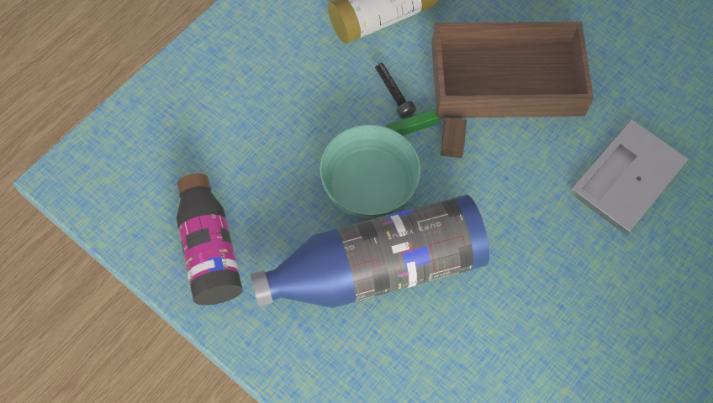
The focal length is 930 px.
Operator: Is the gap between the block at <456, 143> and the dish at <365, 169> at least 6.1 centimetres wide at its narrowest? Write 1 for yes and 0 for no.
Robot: 0
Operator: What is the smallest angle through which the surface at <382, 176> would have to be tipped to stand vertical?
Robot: 90°
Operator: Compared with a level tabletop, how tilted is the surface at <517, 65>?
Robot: 0°
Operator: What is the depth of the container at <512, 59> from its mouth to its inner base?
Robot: 3.0 centimetres
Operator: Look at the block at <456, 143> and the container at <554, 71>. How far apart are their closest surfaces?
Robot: 0.7 centimetres
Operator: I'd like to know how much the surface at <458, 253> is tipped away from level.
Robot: 47°
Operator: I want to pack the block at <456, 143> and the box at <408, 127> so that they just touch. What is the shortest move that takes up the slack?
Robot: 0.7 centimetres
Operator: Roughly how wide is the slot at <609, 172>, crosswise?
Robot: 2.0 centimetres
